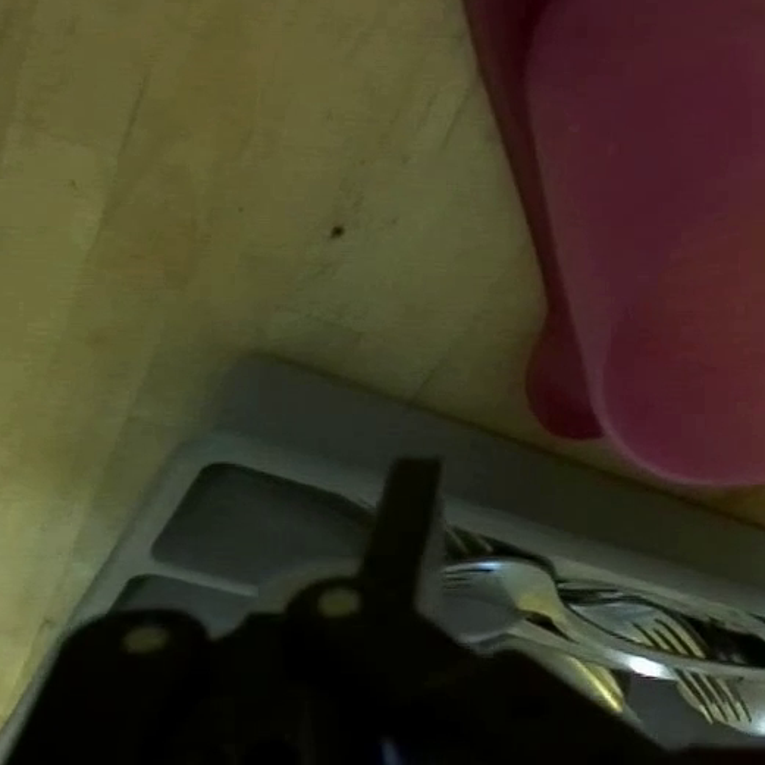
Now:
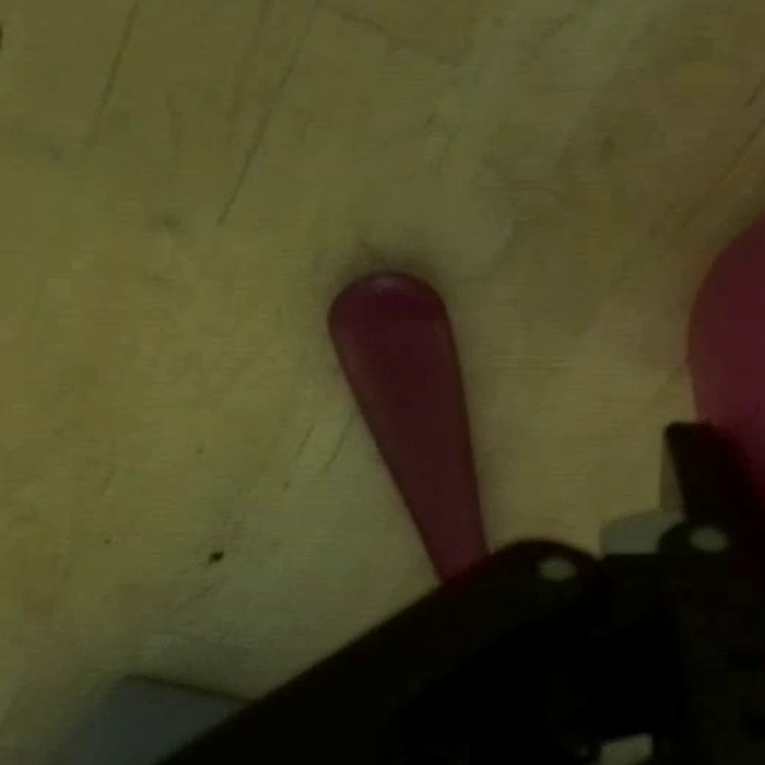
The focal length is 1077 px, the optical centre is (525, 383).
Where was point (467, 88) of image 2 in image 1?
out of view
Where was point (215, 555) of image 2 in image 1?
[336, 230]
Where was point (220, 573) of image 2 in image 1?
[340, 249]
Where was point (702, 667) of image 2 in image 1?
on the gripper
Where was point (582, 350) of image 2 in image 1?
hidden
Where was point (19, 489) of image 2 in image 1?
[165, 148]
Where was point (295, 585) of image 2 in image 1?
[407, 266]
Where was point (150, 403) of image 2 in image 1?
[287, 61]
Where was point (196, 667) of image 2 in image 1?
[311, 347]
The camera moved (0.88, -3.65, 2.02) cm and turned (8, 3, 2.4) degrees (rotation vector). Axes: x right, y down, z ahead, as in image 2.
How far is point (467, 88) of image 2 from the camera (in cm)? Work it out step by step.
In image 1: out of view, so can't triangulate
Estimated depth ≈ 17.2 cm
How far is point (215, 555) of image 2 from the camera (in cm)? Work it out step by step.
In image 1: (336, 230)
Lens distortion: small
With the camera's turn undone = (336, 230) rotated by (-8, -3, -2.4) degrees = (276, 390)
Shift in y = 390 - 555 = -165 px
Pixels from centre = 390 - 383 = 7 px
Depth = (focal length × move down - pixels from centre × move ahead) / shift = (1077 × (-3.65) - 7 × 2.02) / (-165) = (-3931.05 - 14.14) / (-165) = -3945.19 / (-165) = 23.9 cm
